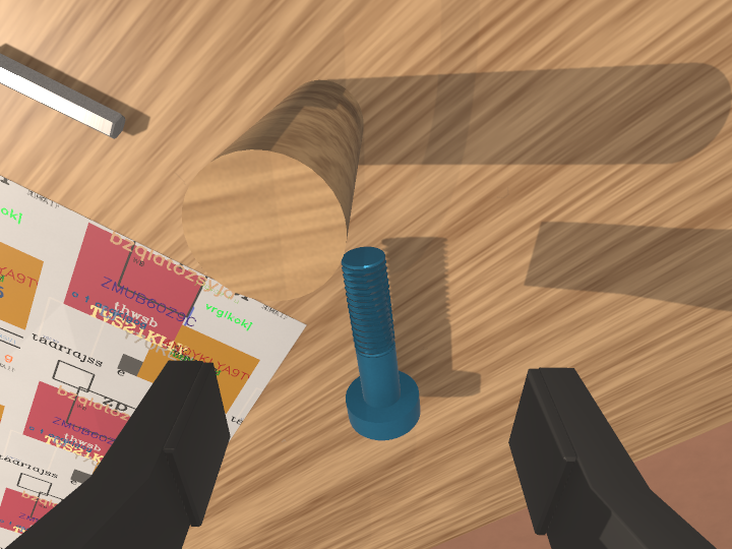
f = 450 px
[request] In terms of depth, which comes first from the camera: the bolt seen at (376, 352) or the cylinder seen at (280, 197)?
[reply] The cylinder
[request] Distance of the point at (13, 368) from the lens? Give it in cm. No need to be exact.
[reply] 20 cm
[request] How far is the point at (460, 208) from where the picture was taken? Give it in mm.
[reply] 161 mm
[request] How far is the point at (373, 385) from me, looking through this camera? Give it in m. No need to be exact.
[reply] 0.17 m
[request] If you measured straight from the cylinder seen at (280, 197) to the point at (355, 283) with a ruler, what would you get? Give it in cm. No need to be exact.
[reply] 8 cm
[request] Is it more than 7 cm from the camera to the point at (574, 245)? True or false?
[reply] True
